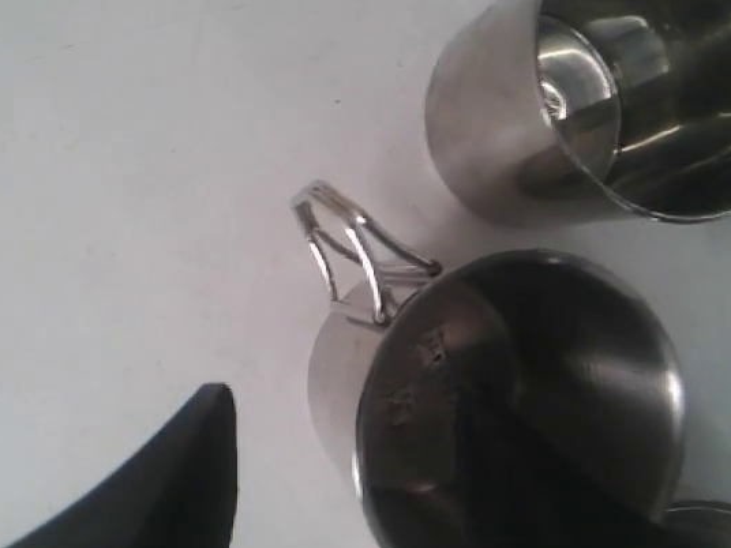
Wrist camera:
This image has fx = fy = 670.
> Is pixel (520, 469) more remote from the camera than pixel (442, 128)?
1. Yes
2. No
2.
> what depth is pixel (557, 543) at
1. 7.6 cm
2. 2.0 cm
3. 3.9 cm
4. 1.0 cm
1.
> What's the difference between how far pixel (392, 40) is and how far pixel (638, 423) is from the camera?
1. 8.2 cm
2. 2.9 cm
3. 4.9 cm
3.
